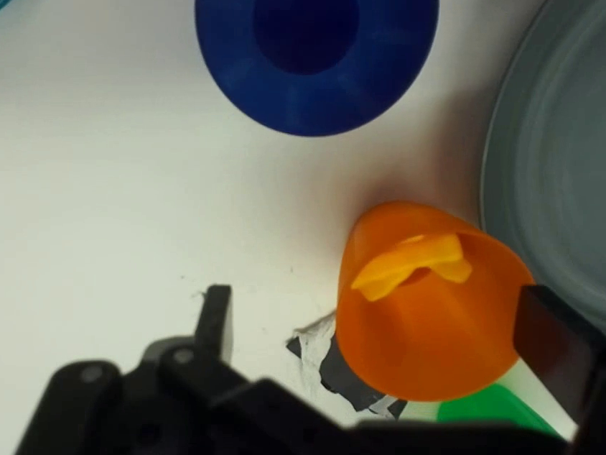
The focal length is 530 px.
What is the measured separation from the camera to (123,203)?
0.275m

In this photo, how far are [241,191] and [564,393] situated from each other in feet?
0.589

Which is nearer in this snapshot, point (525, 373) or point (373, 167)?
point (373, 167)

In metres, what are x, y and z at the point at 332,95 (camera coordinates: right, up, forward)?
(0.012, 0.056, 0.226)

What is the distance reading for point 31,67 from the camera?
0.251 m

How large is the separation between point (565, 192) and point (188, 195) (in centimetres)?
19.2

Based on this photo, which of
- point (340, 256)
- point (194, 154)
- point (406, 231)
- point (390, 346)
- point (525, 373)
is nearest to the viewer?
point (406, 231)

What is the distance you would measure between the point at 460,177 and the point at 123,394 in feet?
0.703

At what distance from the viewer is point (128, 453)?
11.1 cm

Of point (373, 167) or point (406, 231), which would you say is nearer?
point (406, 231)

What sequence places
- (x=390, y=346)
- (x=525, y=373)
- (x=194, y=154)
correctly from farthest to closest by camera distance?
(x=525, y=373)
(x=194, y=154)
(x=390, y=346)

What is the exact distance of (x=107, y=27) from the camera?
246 mm

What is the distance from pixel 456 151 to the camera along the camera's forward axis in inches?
10.66

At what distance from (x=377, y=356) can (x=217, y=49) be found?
143 mm

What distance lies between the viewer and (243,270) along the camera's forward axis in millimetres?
290

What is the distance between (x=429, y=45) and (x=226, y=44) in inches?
2.94

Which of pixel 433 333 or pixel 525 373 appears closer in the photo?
pixel 433 333

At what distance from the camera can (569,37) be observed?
24.4 centimetres

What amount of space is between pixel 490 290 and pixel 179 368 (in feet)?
0.534

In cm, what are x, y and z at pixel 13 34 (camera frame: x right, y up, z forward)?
(-13.8, 9.2, 24.5)

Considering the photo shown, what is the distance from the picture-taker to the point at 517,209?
0.271 m

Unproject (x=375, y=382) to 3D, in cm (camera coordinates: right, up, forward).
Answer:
(3.0, -6.4, 21.9)

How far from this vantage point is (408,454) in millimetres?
89
